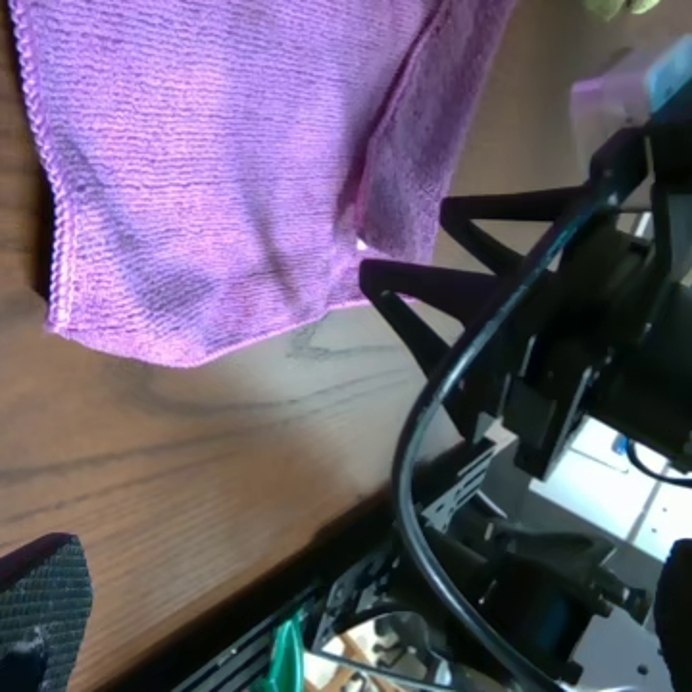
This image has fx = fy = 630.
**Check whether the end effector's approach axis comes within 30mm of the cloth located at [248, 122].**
No

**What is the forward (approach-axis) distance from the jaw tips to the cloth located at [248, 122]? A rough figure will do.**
6in

